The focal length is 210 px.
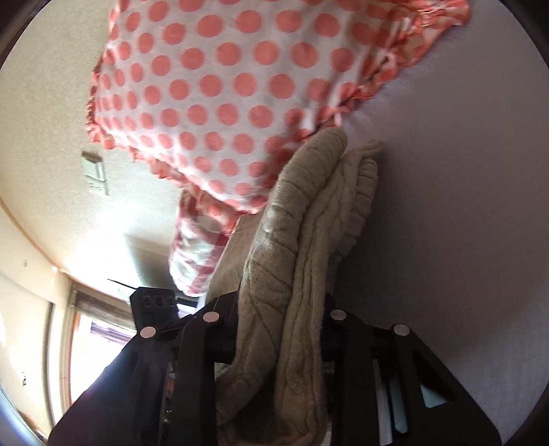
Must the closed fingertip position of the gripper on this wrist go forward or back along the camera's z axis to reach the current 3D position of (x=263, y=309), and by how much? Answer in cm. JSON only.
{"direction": "back", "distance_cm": 5.2}

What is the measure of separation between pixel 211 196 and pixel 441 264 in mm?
349

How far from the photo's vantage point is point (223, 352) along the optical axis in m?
0.07

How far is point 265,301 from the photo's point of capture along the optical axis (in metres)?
0.08

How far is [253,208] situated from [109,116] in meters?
0.30

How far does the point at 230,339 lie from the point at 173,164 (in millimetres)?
313

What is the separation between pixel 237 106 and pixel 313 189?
176 millimetres

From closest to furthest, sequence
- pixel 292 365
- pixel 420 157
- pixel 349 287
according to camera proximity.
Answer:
pixel 292 365
pixel 420 157
pixel 349 287

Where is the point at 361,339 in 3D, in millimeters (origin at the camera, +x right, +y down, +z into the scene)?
(31, 42, 65)

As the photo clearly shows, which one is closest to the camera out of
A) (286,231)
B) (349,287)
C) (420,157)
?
(286,231)

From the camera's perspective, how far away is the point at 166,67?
0.17 meters

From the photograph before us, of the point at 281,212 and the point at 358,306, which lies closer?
the point at 281,212

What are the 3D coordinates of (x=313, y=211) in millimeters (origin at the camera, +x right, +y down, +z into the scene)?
(18, -6, 100)

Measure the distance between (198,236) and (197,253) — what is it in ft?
0.20

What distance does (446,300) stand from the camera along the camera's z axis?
7.5 centimetres

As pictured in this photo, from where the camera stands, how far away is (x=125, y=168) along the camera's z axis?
0.45 m

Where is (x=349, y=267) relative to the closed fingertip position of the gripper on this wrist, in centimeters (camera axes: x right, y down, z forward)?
(5.5, -0.4, 2.1)

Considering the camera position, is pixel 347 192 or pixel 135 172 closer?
pixel 347 192

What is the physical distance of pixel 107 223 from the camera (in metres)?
0.66

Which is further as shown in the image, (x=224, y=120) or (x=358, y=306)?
(x=224, y=120)

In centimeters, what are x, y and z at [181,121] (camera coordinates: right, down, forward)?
(-12.1, -13.4, 23.4)

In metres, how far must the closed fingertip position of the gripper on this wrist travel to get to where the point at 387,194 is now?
0.10

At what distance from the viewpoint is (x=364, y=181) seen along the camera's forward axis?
0.12 metres

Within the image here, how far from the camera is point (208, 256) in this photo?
1.479 feet

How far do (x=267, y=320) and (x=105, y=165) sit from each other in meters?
0.61

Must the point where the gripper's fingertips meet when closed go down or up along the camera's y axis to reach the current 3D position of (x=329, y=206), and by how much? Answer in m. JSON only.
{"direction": "up", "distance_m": 0.045}

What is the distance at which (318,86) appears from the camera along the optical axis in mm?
189
